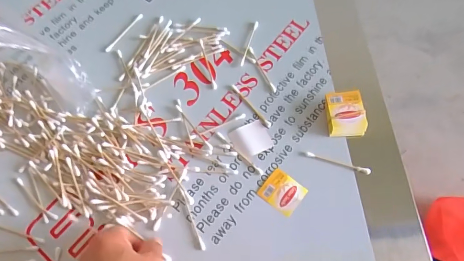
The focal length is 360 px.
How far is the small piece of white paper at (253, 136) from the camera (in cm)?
42.8
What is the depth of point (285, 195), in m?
0.399
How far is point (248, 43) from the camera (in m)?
0.476
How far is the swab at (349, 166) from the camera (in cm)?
41.0
